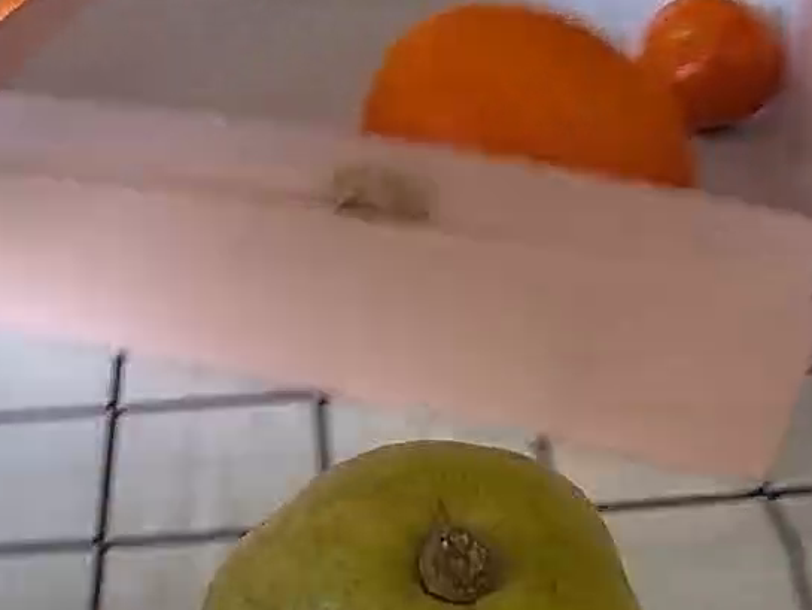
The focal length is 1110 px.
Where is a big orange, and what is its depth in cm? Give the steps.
Location: (508, 81)
Edges: (385, 58), (678, 112)
Apparent size = sqrt((678 - 385)^2 + (112 - 58)^2) = 298 px
Actual size ≈ 6.9 cm
Distance = focal length * actual size / apparent size = 1110 * 6.9 / 298 = 25.7 cm
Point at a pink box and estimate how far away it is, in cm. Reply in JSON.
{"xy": [145, 161], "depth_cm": 22.0}
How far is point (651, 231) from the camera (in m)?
0.202
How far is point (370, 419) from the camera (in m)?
0.251
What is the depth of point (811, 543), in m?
0.229
